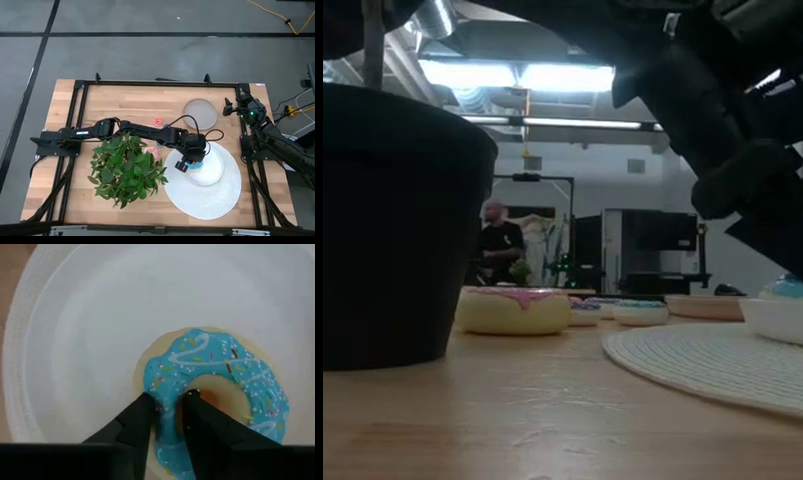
The distance between the lens and the white plate near (55, 362) is 15 centimeters.
Measured point to point, the blue donut near (219, 391) and the white plate near (55, 362) are 12 centimeters apart.
From where the picture was taken, the spot at (121, 262) is about 17 centimeters away.
The estimated depth of the blue donut near (219, 391) from the camera is 10 centimeters.
The distance from the camera to the spot at (194, 305) is 15 centimeters.
Measured from the camera, the spot at (162, 374) is 10 centimeters away.
From the viewpoint of this photo, the spot at (292, 305) is 14 centimeters away.
